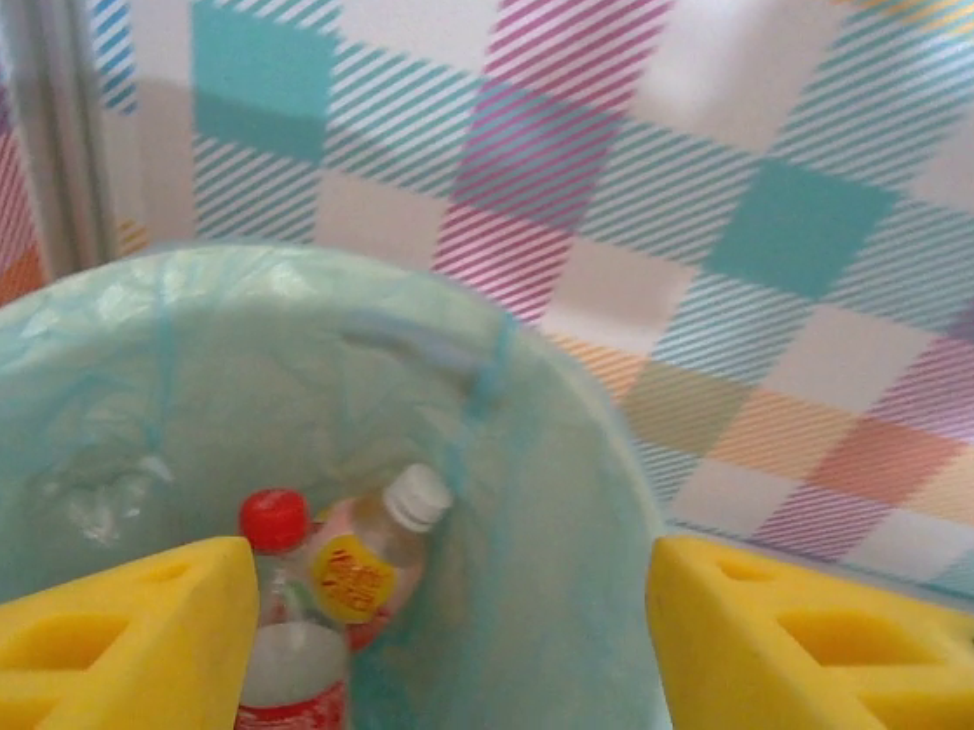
Judging by the photo, is the light blue-green bag at (206, 377) more to the left or more to the right than the white cap at (415, 499)?
[1] right
[2] left
Answer: 2
If the fingertips moved straight toward the red cap at (272, 516) and could travel 7 inches, would they fall short of it?
[1] No
[2] Yes
Answer: 2
Vertical direction only, in the image: which way is the white cap at (415, 499) from the light blue-green bag at (206, 377), up or down?
[1] down
[2] up
Answer: 1
